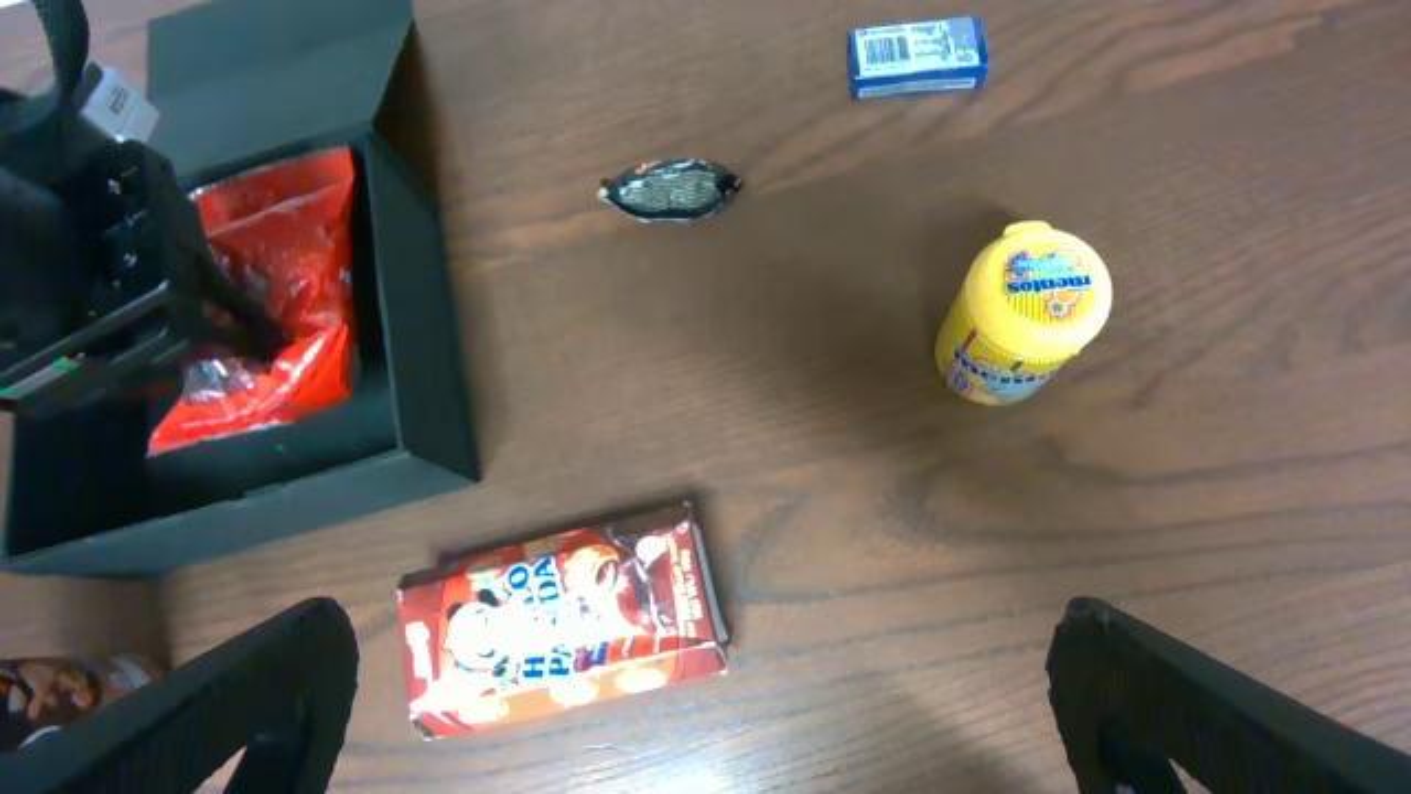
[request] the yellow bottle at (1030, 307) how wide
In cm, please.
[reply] Around 5.2 centimeters.
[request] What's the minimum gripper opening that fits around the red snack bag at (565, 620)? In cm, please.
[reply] Around 7.4 centimeters.
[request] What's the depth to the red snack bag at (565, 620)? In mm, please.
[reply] Around 316 millimeters.
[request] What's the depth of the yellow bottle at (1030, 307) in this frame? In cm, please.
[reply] Around 28.6 centimeters.
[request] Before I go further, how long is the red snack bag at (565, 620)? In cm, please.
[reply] Around 14.2 centimeters.
